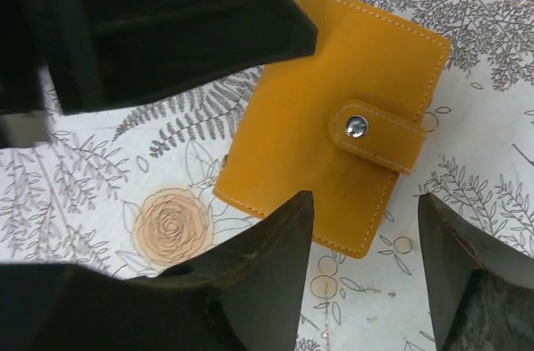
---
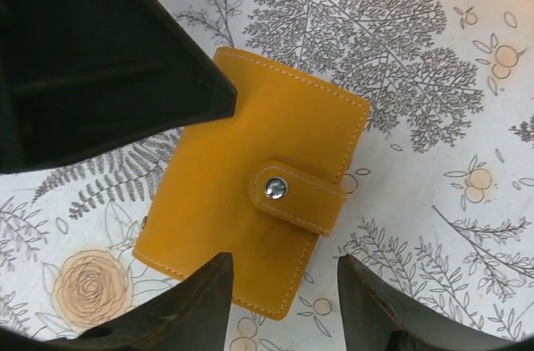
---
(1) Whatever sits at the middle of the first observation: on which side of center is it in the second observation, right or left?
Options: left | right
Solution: left
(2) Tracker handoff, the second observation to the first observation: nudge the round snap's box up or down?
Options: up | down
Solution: up
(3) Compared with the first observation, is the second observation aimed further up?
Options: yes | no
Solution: yes
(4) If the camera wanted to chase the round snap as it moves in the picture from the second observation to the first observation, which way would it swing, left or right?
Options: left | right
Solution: right
